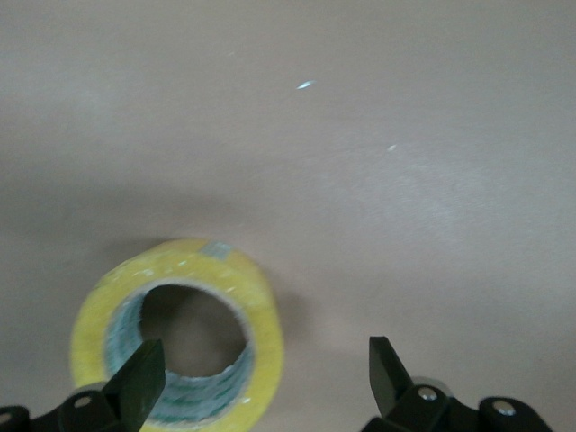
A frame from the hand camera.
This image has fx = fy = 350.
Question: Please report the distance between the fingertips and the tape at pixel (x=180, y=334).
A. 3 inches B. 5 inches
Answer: A.

